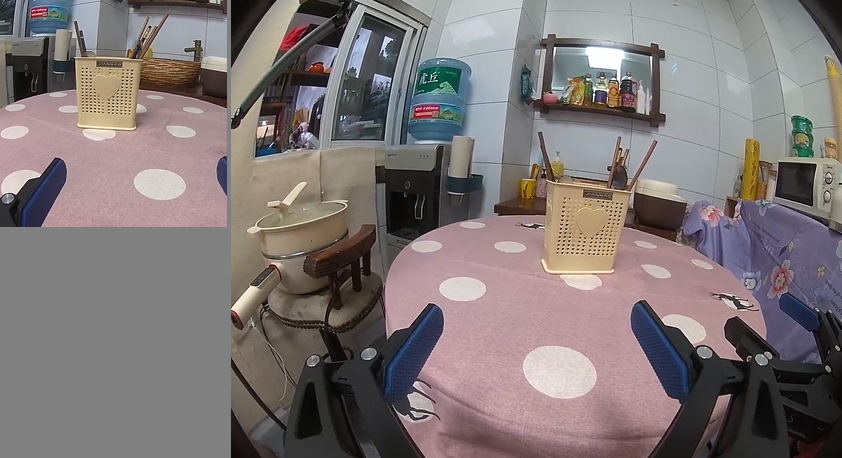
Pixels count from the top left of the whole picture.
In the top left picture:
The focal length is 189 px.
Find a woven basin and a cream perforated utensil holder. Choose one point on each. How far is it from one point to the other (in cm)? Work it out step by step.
Woven basin: pixel (169, 73), depth: about 92.4 cm
Cream perforated utensil holder: pixel (108, 95), depth: about 39.0 cm
Offset across the image: about 25.2 cm
Depth offset = 92.4 - 39.0 = 53.4 cm
Straight-line distance = sqrt(offset across the image^2 + depth offset^2) = sqrt(25.2^2 + 53.4^2) = 59.0 cm
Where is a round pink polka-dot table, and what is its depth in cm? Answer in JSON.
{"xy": [110, 198], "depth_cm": 20.7}
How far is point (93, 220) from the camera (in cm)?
16.8
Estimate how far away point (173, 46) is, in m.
1.29
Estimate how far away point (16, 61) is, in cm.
94.1
